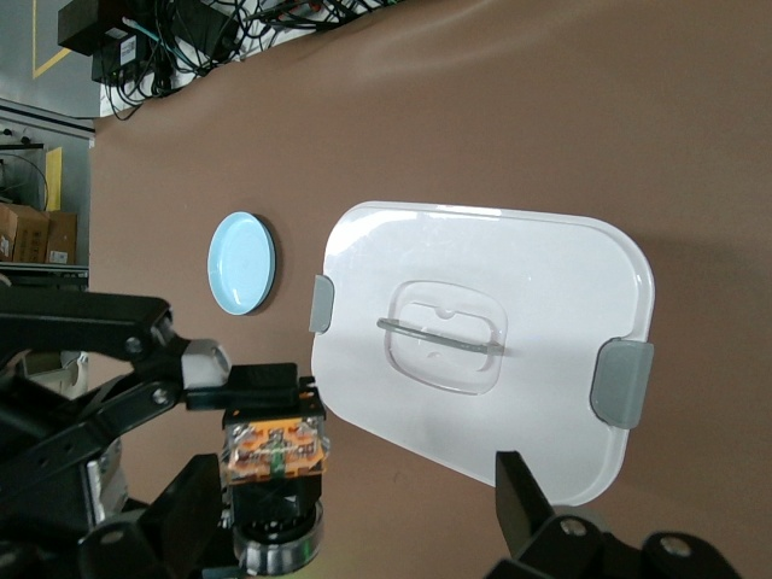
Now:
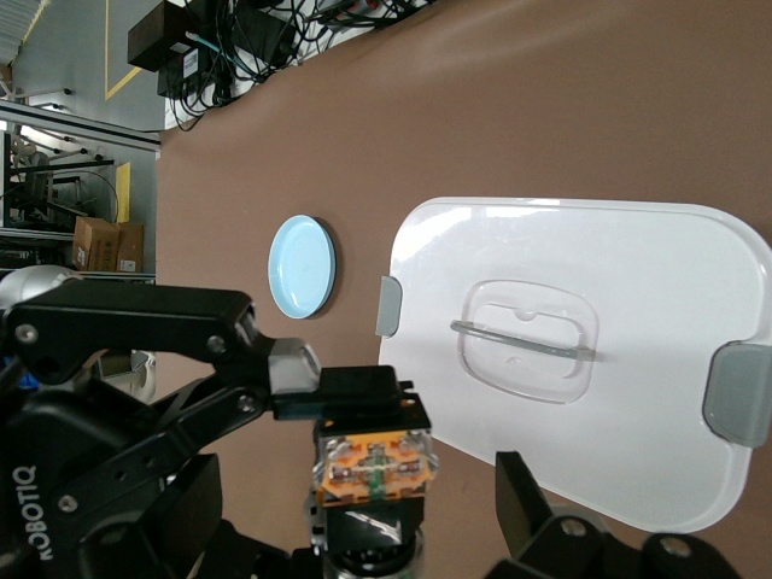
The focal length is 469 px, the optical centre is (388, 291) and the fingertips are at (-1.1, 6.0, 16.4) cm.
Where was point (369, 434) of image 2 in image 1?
[270, 421]
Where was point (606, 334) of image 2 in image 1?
[513, 331]
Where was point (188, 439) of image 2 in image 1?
[107, 428]
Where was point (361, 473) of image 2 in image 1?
[262, 455]
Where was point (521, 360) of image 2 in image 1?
[441, 355]
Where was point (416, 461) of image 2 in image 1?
[311, 444]
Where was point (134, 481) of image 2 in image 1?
[55, 467]
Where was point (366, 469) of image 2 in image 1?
[267, 452]
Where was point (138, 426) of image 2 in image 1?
[60, 418]
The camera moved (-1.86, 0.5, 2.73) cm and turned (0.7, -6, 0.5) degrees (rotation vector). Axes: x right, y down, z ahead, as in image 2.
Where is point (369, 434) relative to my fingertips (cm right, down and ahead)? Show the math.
Match in image 1: (270, 421)
Lens distortion: small
With the camera's turn undone = (270, 421) rotated by (-0.7, 6, -0.5) degrees = (322, 425)
Shift in x = 322 - 369 = -47 px
Pixels from centre = 322 - 388 = -66 px
Depth = (focal length · move right - pixels from centre · move ahead) / shift = (469 · (-1.86) - (-66) · 2.73) / (-47) = (-872.34 - (-180.18)) / (-47) = -692.16 / (-47) = 14.7 cm
Right of the camera = (x - centre x) · depth / focal length = (369 - 388) · 14.7 / 469 = -0.6 cm
Down from the camera = (y - centre y) · depth / focal length = (434 - 291) · 14.7 / 469 = 4.5 cm
Offset = (right, down, depth) - fingertips = (-0.6, 4.5, 14.7) - (-1.1, 6.0, 16.4) = (0.5, -1.5, -1.7) cm
Between the fingers? maybe
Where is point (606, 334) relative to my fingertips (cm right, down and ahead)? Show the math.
Match in image 1: (513, 331)
Lens distortion: small
With the camera's turn undone = (513, 331) rotated by (-0.7, 6, -0.5) degrees = (568, 337)
Shift in x = 568 - 606 = -38 px
Pixels from centre = 568 - 388 = 180 px
Depth = (focal length · move right - pixels from centre · move ahead) / shift = (469 · (-1.86) - 180 · 2.73) / (-38) = (-872.34 - 491.4) / (-38) = -1363.74 / (-38) = 35.9 cm
Right of the camera = (x - centre x) · depth / focal length = (606 - 388) · 35.9 / 469 = 16.7 cm
Down from the camera = (y - centre y) · depth / focal length = (334 - 291) · 35.9 / 469 = 3.3 cm
Offset = (right, down, depth) - fingertips = (16.7, 3.3, 35.9) - (-1.1, 6.0, 16.4) = (17.8, -2.7, 19.5) cm
Between the fingers? no
